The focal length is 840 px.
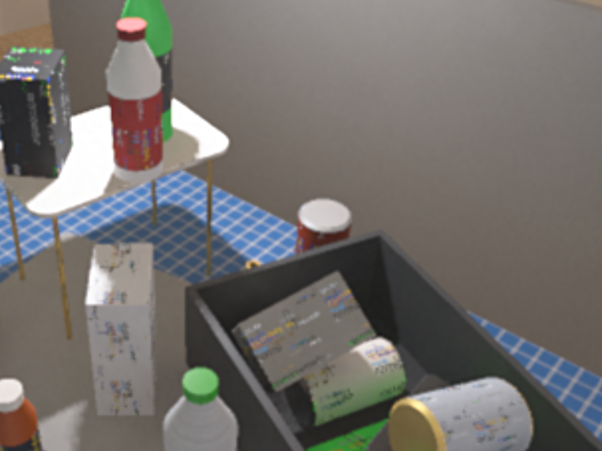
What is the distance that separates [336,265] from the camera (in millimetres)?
1019

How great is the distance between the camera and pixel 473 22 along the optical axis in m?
1.190

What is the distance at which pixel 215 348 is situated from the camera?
34.72 inches

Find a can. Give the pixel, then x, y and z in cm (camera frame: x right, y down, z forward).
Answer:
(459, 430), at (13.5, 17.7, 75.0)

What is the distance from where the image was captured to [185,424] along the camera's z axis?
2.358 ft

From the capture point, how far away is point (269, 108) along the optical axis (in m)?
1.486

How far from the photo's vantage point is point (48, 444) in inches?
34.64

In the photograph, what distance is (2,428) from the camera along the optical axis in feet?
2.539
